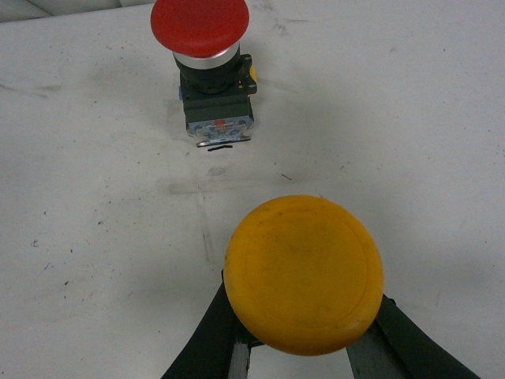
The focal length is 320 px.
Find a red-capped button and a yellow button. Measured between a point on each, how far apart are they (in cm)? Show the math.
Red-capped button: pixel (193, 28), depth ≈ 12.1 cm
Yellow button: pixel (302, 274), depth ≈ 6.7 cm
Difference in the image plane ≈ 8.8 cm
Depth difference = 12.1 - 6.7 = 5.4 cm
Distance = √(difference in the image plane² + depth difference²) = √(8.8² + 5.4²) = 10.3 cm
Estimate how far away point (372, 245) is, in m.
0.07
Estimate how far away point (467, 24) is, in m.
0.22
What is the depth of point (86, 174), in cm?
18.1
